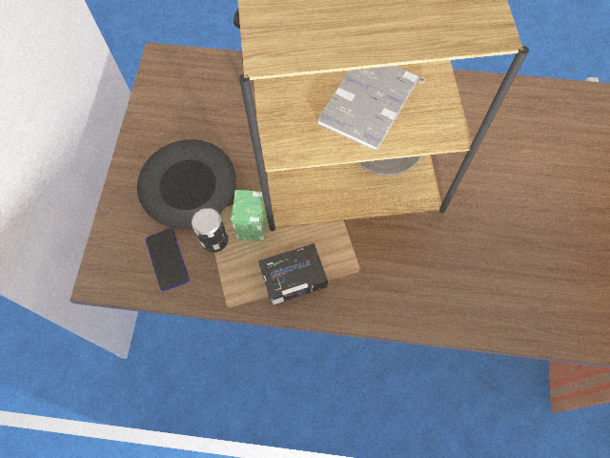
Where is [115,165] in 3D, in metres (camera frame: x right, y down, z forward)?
(-0.493, -0.165, 1.434)

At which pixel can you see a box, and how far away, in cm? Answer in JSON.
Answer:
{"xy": [293, 274], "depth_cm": 125.4}

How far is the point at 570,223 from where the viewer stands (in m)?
1.349

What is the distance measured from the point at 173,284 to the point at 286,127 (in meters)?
0.467

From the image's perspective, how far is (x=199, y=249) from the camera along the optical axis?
1340 millimetres

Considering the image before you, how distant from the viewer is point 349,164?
55.71 inches

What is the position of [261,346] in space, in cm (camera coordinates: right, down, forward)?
(-16.4, 44.7, 209.0)

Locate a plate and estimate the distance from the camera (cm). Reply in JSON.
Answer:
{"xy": [185, 181], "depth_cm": 140.6}

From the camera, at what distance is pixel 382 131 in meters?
1.102

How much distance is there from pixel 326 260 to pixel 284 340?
2.820 ft

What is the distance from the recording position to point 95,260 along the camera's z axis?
4.374ft

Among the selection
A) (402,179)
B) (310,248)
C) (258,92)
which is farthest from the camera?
(402,179)

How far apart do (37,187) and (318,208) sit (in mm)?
692

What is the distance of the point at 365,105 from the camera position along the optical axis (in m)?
1.126

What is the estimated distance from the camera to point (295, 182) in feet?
4.585

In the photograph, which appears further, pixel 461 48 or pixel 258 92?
pixel 258 92

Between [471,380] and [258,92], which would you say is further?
[471,380]

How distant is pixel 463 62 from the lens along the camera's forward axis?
2.585m

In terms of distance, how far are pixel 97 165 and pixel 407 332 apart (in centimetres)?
104.4
